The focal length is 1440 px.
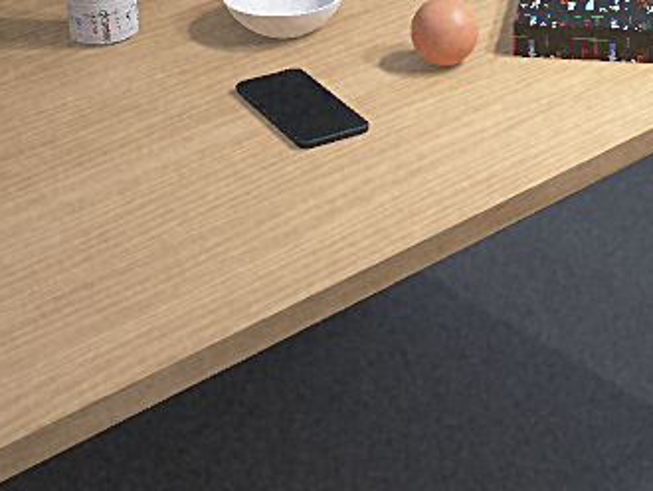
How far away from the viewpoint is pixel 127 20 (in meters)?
1.476

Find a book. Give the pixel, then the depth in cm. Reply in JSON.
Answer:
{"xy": [640, 16], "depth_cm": 139.9}

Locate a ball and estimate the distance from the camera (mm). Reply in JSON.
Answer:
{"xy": [444, 30], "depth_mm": 1362}

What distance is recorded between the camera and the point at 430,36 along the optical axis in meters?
1.368

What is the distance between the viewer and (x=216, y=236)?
1152mm

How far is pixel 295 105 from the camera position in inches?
52.22

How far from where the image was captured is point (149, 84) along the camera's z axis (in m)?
1.400

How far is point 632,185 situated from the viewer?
8.664 ft

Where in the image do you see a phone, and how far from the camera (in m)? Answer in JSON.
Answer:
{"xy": [301, 107], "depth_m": 1.322}

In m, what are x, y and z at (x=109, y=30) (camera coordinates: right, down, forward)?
(-0.221, -0.219, 1.468)

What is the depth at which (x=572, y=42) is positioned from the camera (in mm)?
1396

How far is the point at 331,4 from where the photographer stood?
4.754 ft
